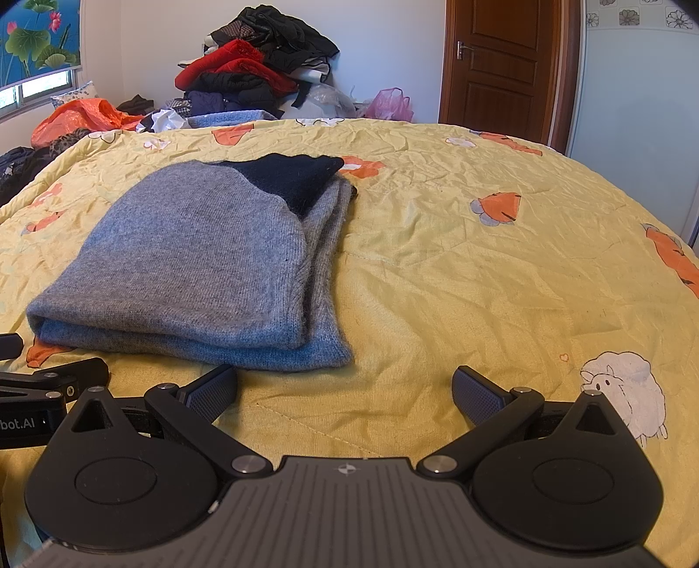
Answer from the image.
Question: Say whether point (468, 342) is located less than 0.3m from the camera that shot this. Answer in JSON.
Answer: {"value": true}

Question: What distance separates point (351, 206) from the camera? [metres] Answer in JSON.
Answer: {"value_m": 0.289}

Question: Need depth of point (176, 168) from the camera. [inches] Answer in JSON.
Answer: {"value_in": 10.9}

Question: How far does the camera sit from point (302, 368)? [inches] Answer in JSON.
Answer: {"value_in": 5.5}

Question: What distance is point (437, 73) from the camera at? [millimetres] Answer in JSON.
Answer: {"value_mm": 1818}

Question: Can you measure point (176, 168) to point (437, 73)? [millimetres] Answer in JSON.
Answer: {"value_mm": 2227}

